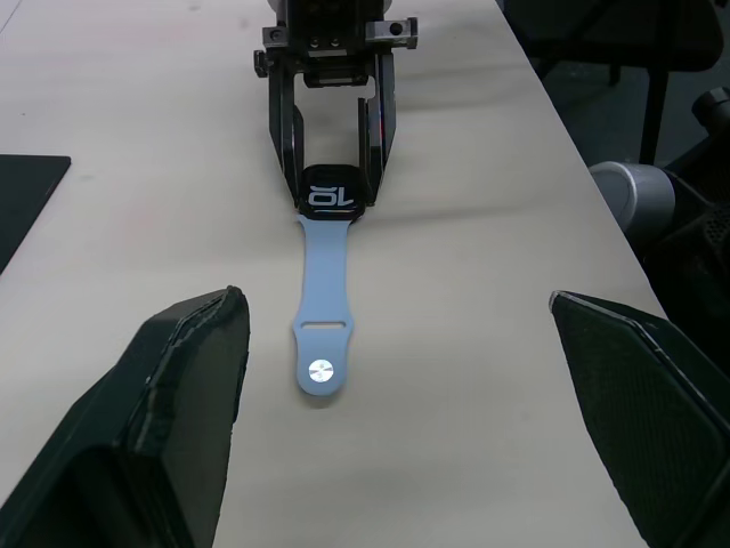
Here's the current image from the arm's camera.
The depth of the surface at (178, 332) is 3 in.
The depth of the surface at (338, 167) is 10 in.
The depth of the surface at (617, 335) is 3 in.
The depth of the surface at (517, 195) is 10 in.
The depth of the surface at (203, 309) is 3 in.
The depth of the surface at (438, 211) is 9 in.
